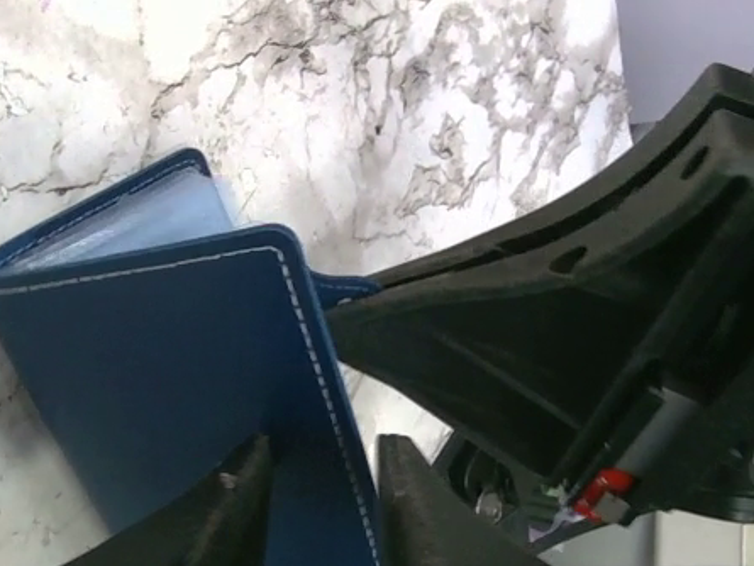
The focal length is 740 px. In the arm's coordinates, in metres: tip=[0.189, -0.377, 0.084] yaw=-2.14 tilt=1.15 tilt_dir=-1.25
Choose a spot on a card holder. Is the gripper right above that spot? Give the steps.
Card holder: pixel (153, 307)
Spot straight below the gripper: (321, 449)
Gap right in the picture ≈ -0.022 m
Gap up in the picture ≈ 0.029 m
Picture right, in the arm's axes = (cos(yaw), sin(yaw)) = (cos(-2.14), sin(-2.14)) = (-0.539, -0.842)
Picture up, in the arm's axes = (-sin(yaw), cos(yaw)) = (0.842, -0.539)
Move = gap right * picture right + gap up * picture up = -0.022 * (-0.539, -0.842) + 0.029 * (0.842, -0.539) = (0.036, 0.003) m
Goal = tip + move = (0.189, -0.377) + (0.036, 0.003) = (0.225, -0.374) m
Distance to move = sqrt(0.036^2 + 0.003^2) = 0.036 m
Lined up (within 0.02 m)? 0.036 >= 0.02, so no
